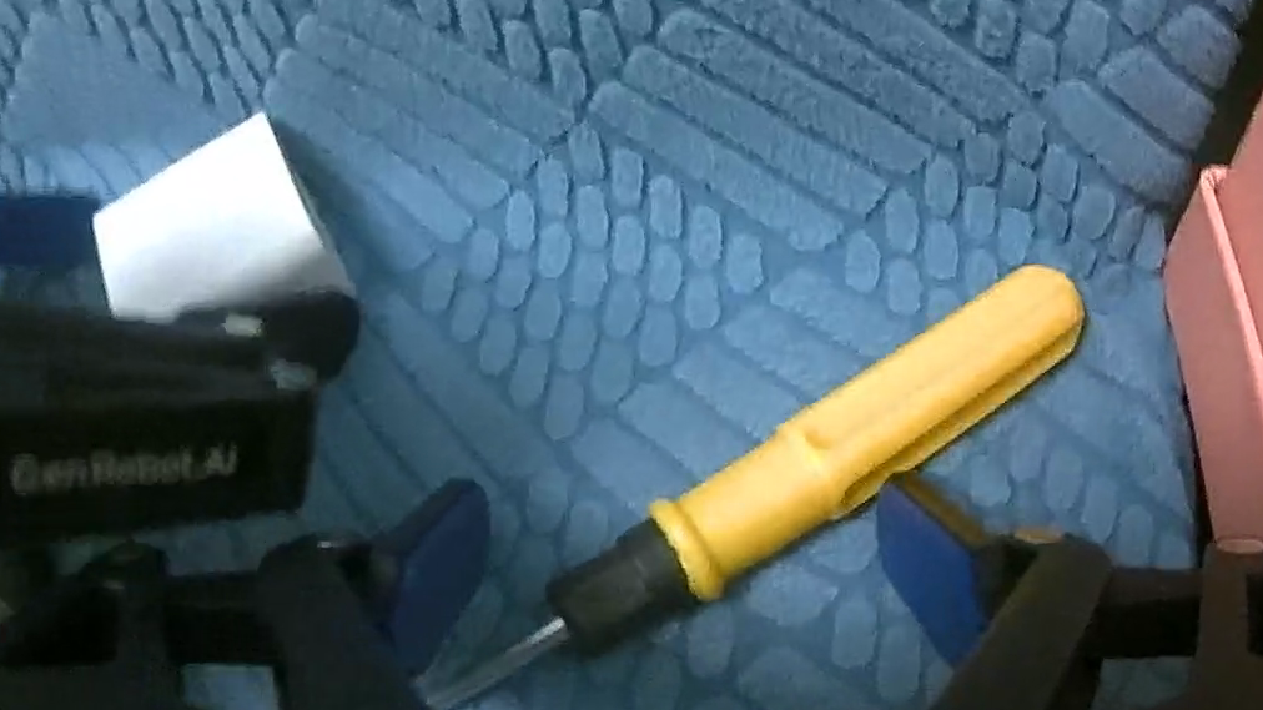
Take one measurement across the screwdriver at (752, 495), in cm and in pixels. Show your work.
Actual size ≈ 1.8 cm
Endpoints: (731, 462), (785, 546)
Size in the image = √((785 - 731)² + (546 - 462)²) = 100 px
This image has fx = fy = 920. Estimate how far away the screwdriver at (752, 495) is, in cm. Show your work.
Distance = focal length × actual size / size in the image = 920 × 1.8 / 100 = 16.6 cm
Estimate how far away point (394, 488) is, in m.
0.17
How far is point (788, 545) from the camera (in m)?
0.16
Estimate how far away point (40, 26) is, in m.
0.18
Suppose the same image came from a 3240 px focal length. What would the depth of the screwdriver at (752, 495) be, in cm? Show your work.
Distance = focal length × actual size / size in the image = 3240 × 1.8 / 100 = 58.3 cm
